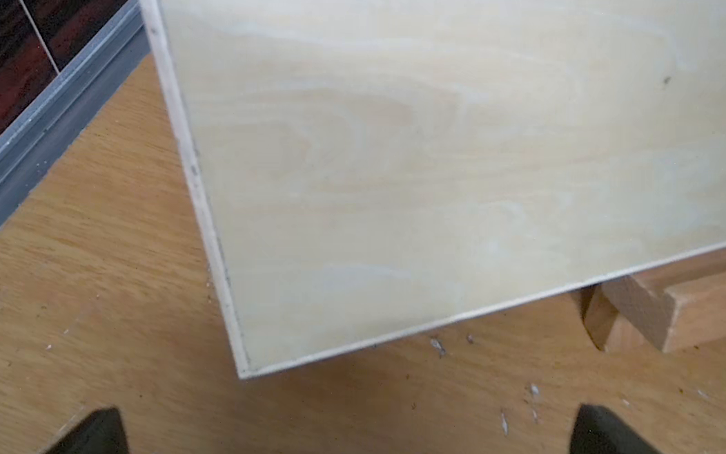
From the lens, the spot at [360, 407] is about 0.178 metres away.
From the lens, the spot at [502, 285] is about 0.137 metres away.
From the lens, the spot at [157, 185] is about 0.225 metres away.
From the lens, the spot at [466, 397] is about 0.182 metres away.
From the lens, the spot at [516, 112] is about 0.111 metres away.
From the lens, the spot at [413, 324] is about 0.134 metres away.
